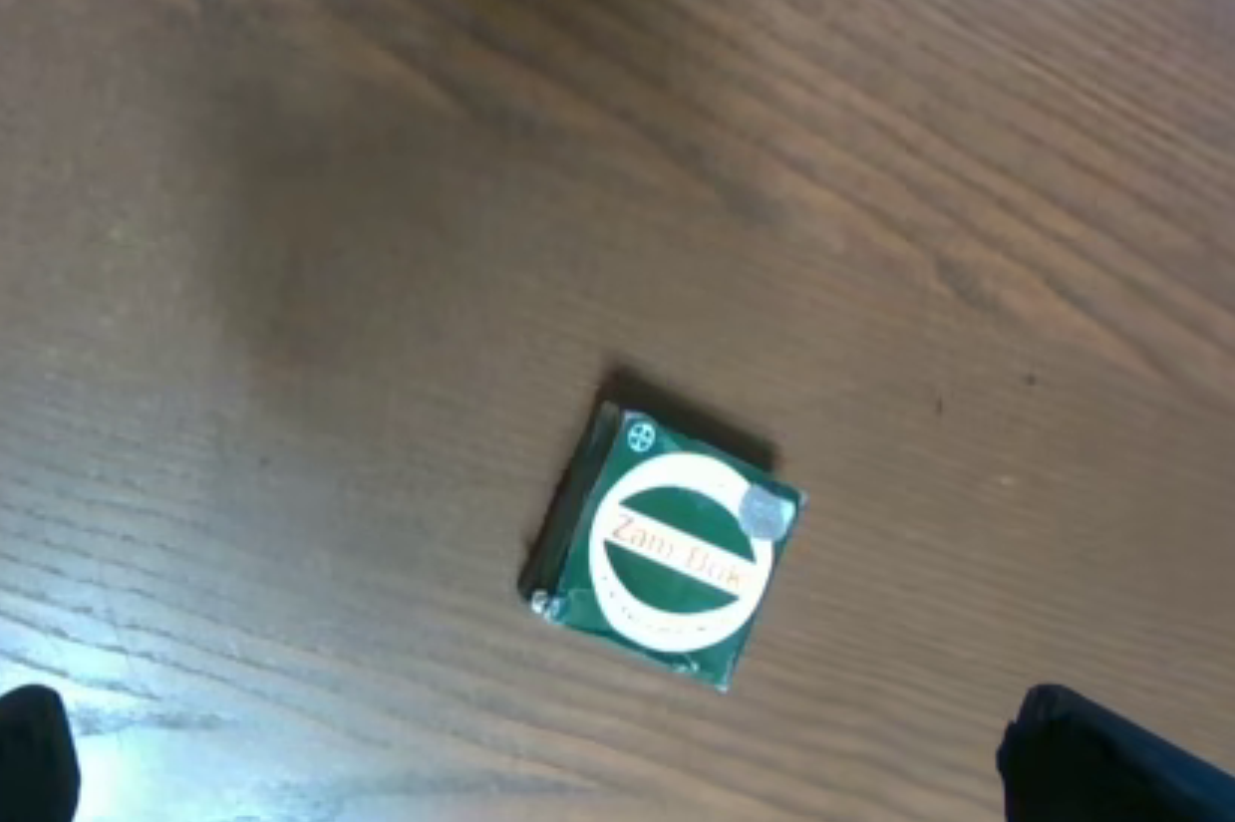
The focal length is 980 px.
The real-world width of the green square packet is close to 7 cm.
From where the picture was taken, the green square packet is about 27 cm away.
